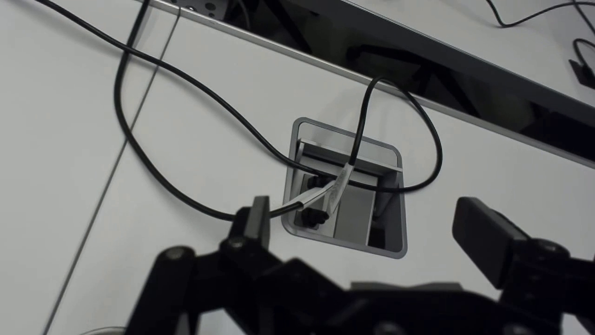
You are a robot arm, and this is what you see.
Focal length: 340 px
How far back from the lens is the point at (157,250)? Around 31.4 centimeters.
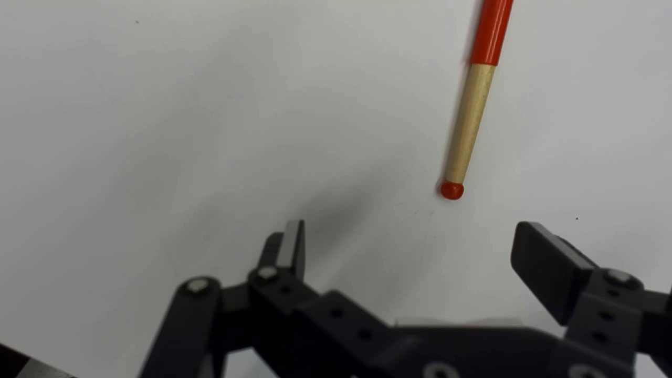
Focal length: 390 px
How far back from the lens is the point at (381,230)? Around 26.0 centimeters.
